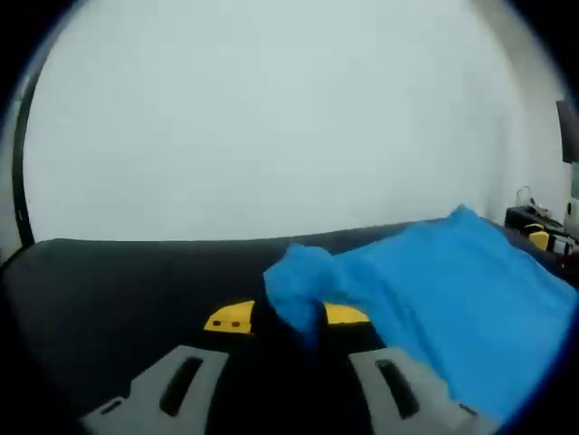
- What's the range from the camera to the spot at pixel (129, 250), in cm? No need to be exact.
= 18
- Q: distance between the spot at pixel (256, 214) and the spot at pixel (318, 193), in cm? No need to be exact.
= 9
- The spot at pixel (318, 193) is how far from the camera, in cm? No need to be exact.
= 26
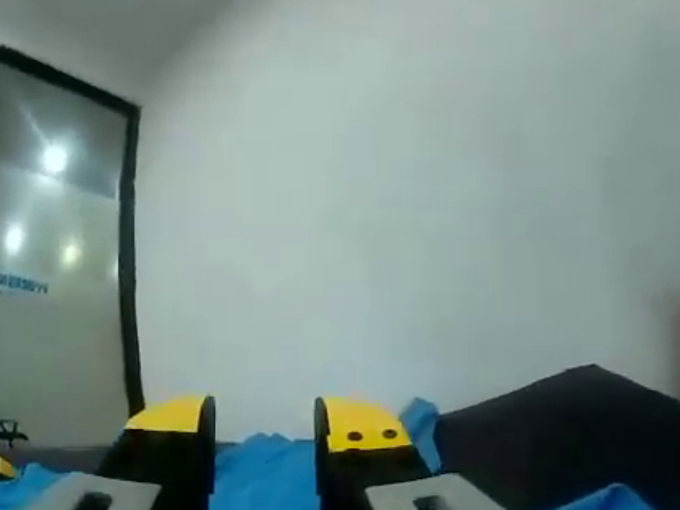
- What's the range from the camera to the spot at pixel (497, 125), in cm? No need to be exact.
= 61
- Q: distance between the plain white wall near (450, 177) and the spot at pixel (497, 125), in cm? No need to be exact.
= 15
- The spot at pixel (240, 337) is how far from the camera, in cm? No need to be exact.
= 83
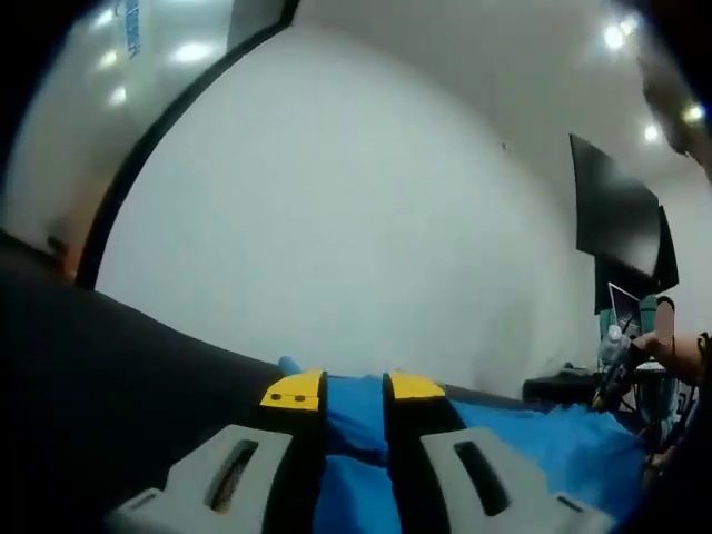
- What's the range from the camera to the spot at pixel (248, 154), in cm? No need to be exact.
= 60
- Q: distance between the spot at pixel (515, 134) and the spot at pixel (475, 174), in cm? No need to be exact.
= 87
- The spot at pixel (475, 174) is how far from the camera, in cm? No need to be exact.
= 106
